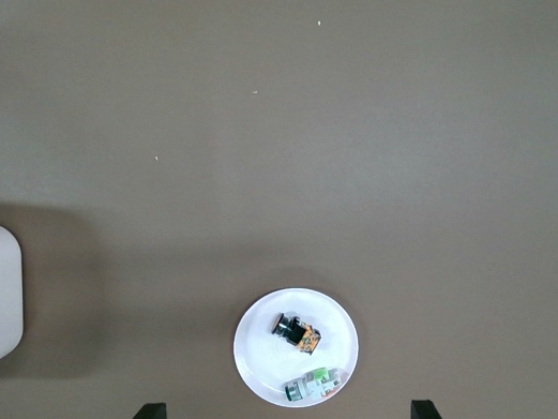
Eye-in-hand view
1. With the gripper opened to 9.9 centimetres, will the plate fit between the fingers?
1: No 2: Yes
1
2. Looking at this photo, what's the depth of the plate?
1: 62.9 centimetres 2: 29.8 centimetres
1
